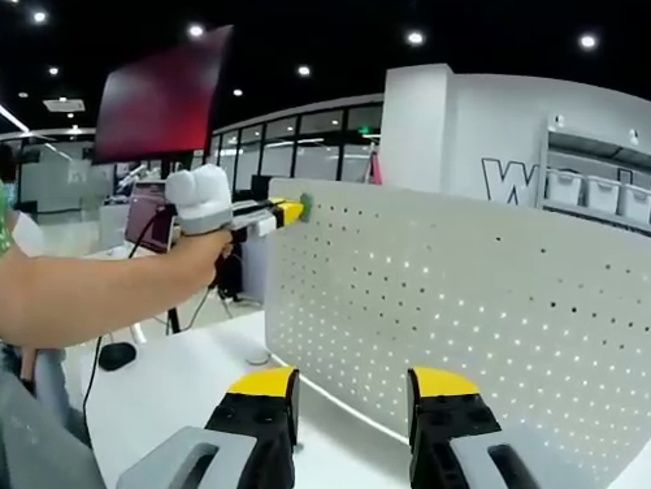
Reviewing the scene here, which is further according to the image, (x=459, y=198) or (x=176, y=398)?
(x=176, y=398)

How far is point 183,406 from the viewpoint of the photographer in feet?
1.19

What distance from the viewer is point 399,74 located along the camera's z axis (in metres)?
2.50

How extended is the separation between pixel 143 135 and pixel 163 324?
1.86 m

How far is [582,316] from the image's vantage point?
17.6 centimetres

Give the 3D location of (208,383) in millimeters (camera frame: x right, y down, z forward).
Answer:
(-227, 259, 439)

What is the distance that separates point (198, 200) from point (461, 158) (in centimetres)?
273.1

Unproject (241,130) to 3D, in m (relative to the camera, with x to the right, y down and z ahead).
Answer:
(-1.874, -2.440, 5.400)

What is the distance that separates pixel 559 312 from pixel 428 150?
2.53m

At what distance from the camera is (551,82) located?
163.4 cm

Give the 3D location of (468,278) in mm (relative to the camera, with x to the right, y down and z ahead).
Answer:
(154, 38, 267)

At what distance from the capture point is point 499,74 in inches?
78.59

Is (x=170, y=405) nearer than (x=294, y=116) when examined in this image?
Yes

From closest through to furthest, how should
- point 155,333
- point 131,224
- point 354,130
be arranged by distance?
point 131,224, point 155,333, point 354,130

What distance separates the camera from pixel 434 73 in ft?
7.32

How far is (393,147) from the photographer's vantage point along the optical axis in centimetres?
265.5

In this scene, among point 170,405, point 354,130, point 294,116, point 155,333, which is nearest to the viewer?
point 170,405

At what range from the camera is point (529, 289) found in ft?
0.72

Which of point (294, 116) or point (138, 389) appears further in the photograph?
point (294, 116)

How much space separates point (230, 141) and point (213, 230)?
241.46 inches

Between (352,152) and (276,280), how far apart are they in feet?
12.15

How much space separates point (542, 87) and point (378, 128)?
90.60 inches

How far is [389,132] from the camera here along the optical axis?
104.98 inches
